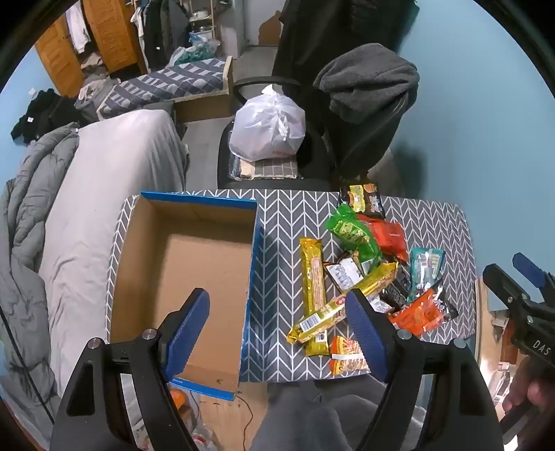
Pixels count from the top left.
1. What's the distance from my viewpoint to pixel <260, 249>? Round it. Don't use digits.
forty-one centimetres
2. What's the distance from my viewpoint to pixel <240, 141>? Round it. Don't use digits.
sixty-four centimetres
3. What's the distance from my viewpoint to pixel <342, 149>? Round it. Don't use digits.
sixty-one centimetres
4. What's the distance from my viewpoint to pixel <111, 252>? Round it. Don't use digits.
thirty-nine centimetres
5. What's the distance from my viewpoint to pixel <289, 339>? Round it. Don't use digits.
thirty-one centimetres
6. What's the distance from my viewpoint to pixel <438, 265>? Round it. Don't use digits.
thirty-seven centimetres
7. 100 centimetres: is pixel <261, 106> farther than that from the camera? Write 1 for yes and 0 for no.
0
